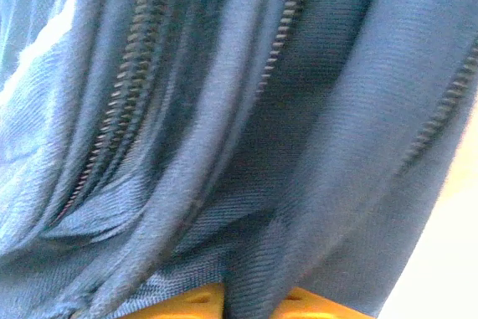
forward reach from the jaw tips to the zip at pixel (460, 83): 2 centimetres.
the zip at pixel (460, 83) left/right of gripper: Right.
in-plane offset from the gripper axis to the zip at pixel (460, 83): 6 centimetres to the right, 6 centimetres up.
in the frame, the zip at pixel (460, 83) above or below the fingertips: Above.
